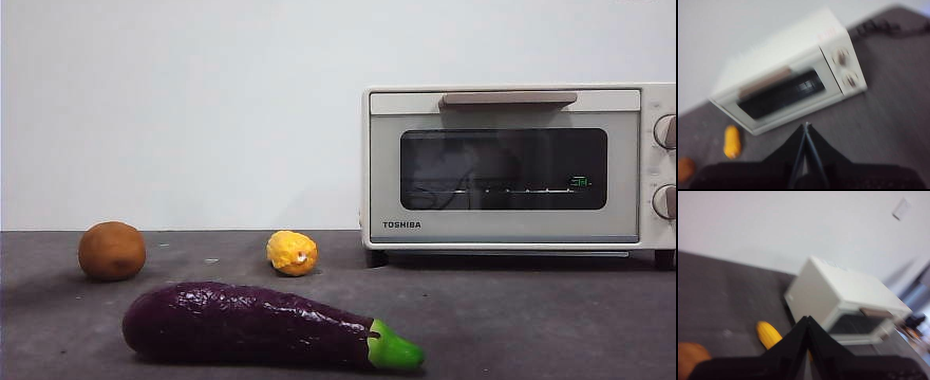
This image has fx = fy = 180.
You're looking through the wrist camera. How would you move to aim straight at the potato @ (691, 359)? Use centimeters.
left 19.6 cm / down 15.4 cm
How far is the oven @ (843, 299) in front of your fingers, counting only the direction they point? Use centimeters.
27.5 cm
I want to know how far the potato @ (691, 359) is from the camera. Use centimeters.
30.4 cm
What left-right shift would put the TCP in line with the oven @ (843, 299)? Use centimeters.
right 8.4 cm
